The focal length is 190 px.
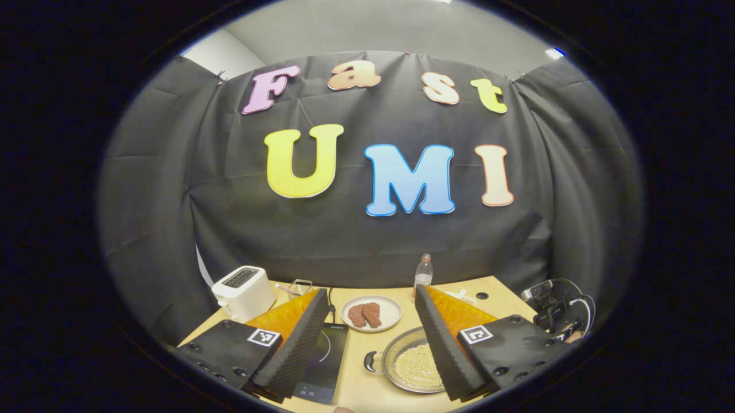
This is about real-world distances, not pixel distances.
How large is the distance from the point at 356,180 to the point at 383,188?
0.102 metres

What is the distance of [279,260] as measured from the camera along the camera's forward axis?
730 millimetres

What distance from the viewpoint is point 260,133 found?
0.625m

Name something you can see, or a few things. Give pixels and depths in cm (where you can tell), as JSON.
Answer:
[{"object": "wooden table", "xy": [367, 396]}, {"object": "induction cooktop", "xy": [321, 367]}, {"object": "bottle", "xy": [423, 276], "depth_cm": 58.0}, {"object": "white toaster", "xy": [243, 293], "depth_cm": 41.9}]

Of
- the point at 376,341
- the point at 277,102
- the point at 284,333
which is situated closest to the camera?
the point at 284,333

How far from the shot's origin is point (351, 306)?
57.2cm

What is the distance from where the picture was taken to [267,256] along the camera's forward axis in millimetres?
726

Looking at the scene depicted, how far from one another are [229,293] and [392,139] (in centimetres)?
83.4

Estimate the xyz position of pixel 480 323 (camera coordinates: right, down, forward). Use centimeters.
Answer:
(6.4, 7.3, 6.8)

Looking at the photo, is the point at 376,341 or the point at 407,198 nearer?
the point at 376,341

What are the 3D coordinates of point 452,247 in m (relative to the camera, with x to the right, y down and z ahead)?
(0.352, 0.181, 0.680)

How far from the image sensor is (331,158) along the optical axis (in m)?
0.639

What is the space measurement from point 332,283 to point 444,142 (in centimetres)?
83.2

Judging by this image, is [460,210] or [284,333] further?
[460,210]

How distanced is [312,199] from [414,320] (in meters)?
0.618

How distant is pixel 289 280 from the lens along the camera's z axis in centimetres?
75.4

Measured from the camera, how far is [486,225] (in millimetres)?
663

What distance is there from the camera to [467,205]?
660 millimetres
